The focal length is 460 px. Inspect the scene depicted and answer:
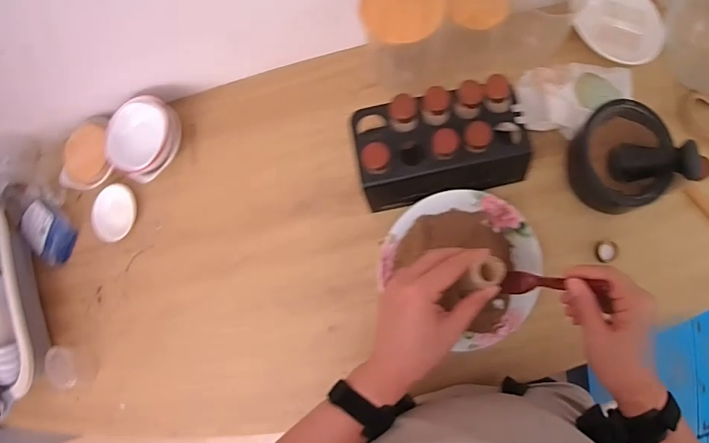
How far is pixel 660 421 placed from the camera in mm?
312

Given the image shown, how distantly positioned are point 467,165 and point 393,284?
0.197 metres

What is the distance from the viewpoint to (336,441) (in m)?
0.368

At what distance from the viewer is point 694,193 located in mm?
526

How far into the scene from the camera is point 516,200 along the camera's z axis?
0.594 meters

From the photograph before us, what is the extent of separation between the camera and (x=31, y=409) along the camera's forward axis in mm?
649

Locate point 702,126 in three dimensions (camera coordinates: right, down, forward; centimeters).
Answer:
(51.6, -12.2, 53.1)

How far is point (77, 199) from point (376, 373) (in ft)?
1.983

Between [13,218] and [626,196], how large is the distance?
97.8 centimetres

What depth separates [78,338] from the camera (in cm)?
65.0

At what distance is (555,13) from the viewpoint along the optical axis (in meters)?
0.519

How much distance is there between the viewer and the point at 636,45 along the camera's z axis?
53.8 centimetres

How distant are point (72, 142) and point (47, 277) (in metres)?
0.249

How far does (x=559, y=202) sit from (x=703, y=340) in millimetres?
936

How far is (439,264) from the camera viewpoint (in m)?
0.408

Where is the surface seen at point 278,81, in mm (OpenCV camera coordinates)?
(-116, -209, 666)

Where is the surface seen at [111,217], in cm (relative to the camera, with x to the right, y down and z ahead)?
(-37.9, 0.4, 65.3)
